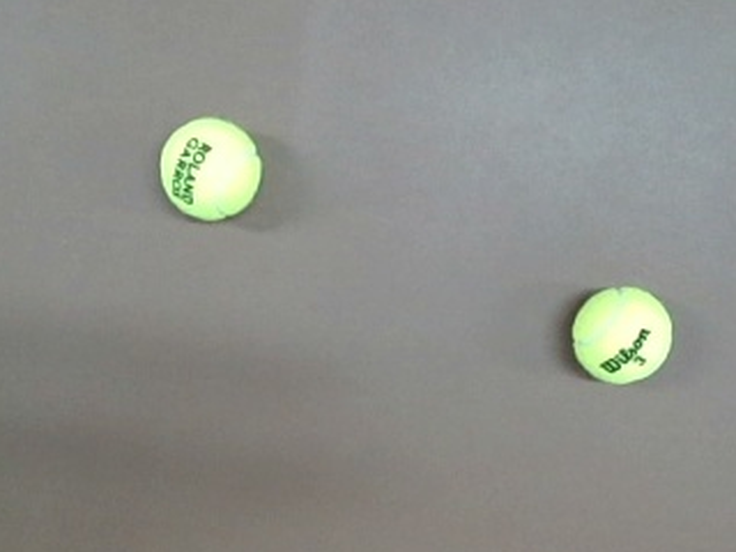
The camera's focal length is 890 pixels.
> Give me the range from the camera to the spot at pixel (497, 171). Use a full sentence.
The distance between the lens and the spot at pixel (497, 171) is 65.5cm.
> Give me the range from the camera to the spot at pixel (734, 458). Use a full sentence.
The distance between the lens and the spot at pixel (734, 458) is 66.5cm.
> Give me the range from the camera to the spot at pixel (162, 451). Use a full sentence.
The distance between the lens and the spot at pixel (162, 451) is 68.1cm.
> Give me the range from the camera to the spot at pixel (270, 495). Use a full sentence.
The distance between the lens and the spot at pixel (270, 495) is 68.0cm.
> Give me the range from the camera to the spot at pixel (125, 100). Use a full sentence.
The distance between the lens and the spot at pixel (125, 100) is 66.1cm.
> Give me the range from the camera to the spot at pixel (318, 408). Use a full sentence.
The distance between the lens and the spot at pixel (318, 408) is 67.4cm.
